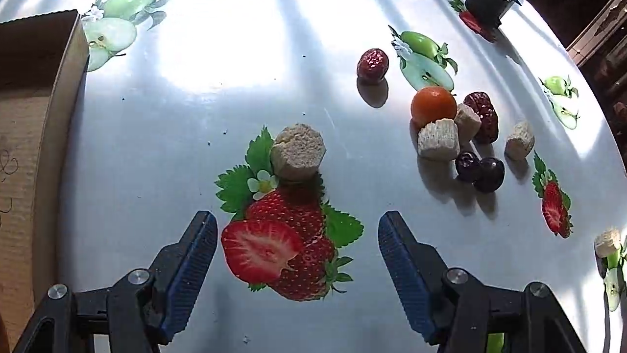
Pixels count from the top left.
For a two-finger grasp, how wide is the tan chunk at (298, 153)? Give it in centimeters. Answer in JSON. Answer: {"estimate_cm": 2.9}
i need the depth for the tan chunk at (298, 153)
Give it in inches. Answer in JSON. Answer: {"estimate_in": 6.0}
